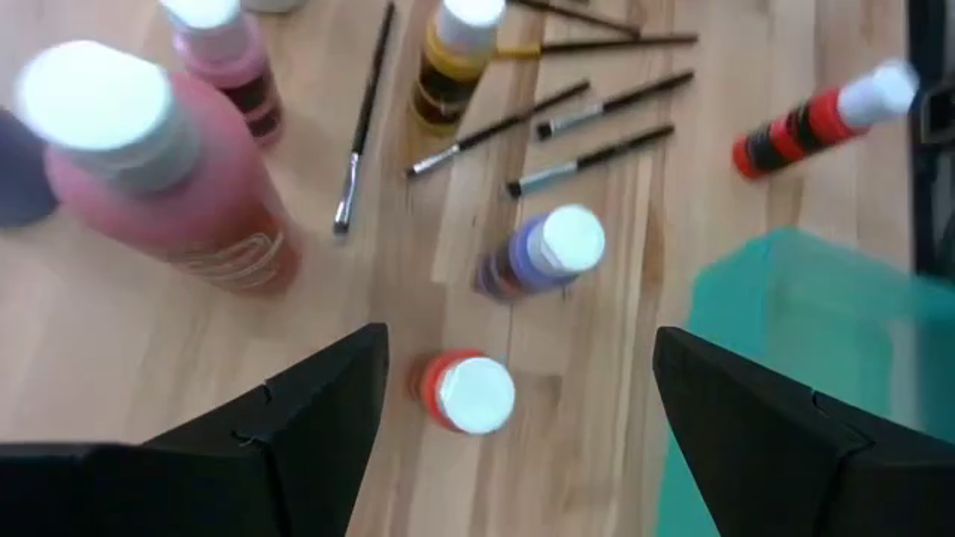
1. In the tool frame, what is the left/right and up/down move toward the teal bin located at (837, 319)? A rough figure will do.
25 cm to the right, then 9 cm down
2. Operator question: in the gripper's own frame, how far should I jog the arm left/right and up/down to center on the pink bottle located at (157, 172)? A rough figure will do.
9 cm to the left, then 4 cm up
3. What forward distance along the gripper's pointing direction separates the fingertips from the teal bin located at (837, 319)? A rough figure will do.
22 cm
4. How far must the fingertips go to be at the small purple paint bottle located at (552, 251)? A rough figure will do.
9 cm
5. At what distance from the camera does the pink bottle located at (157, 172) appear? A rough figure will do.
11 cm
